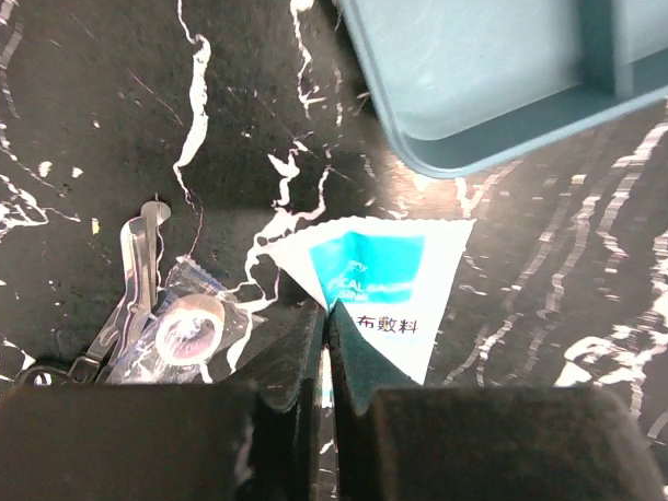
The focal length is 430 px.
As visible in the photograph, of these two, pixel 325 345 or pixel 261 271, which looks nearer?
pixel 325 345

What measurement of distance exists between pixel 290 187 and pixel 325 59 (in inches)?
2.00

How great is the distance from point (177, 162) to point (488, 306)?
0.532 ft

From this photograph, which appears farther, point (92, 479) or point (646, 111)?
point (646, 111)

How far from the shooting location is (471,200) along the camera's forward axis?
0.612ft

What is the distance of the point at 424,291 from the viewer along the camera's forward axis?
0.14 metres

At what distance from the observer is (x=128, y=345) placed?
0.21 metres

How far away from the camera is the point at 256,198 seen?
0.586 feet

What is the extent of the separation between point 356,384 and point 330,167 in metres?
0.11

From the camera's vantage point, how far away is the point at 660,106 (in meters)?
0.17

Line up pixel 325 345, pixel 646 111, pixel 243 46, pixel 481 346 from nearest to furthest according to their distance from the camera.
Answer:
1. pixel 325 345
2. pixel 243 46
3. pixel 646 111
4. pixel 481 346

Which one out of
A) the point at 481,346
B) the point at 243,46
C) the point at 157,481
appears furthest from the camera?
the point at 481,346

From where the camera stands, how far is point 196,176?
0.17 metres

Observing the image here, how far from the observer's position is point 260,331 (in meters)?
0.22

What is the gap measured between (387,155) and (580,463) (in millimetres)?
153

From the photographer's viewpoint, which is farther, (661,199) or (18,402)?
(661,199)

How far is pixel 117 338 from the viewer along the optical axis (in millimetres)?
208

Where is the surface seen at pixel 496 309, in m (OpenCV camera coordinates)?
(0.083, 0.030, 0.220)

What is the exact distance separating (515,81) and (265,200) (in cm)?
10.7

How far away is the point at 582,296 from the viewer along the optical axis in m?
0.22

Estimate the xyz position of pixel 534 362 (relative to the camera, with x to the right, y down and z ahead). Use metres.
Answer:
(0.114, 0.064, 0.243)

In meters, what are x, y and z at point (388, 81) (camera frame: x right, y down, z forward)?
(0.020, -0.061, 0.156)

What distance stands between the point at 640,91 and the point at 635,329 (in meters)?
0.15
